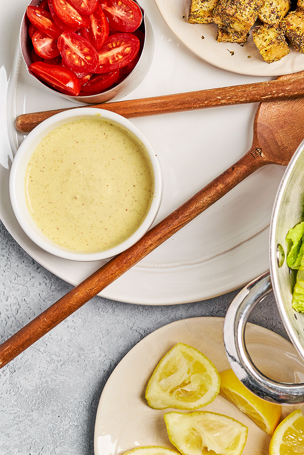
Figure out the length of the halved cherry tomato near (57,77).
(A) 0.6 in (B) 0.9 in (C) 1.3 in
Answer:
(C) 1.3 in
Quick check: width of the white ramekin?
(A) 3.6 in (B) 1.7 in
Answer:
(A) 3.6 in
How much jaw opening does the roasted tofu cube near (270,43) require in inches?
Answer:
0.9 in.
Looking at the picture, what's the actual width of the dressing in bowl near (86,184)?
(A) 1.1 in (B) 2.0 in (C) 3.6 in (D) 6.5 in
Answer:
(C) 3.6 in
